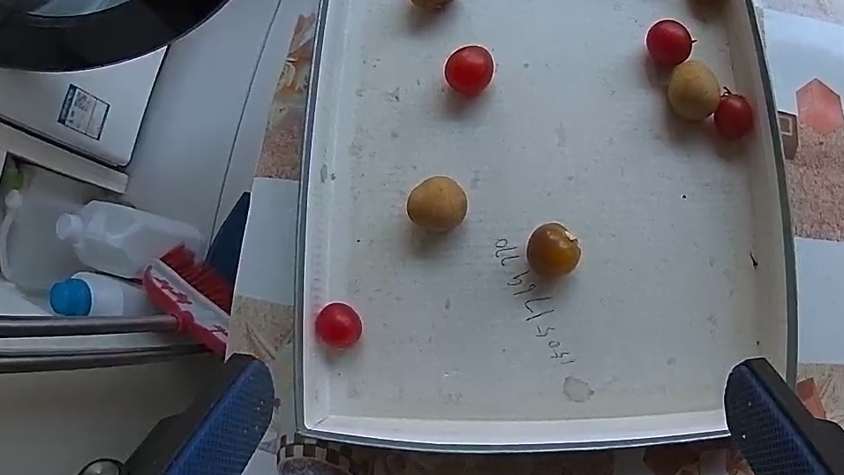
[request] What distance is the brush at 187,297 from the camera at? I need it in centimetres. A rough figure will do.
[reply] 62 cm.
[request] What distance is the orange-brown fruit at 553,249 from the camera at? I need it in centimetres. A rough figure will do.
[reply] 22 cm.
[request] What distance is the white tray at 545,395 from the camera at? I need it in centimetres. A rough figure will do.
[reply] 23 cm.
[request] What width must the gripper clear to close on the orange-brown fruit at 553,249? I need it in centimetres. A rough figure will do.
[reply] 2 cm.
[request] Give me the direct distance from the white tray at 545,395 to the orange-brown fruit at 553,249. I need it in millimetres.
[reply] 66 mm.
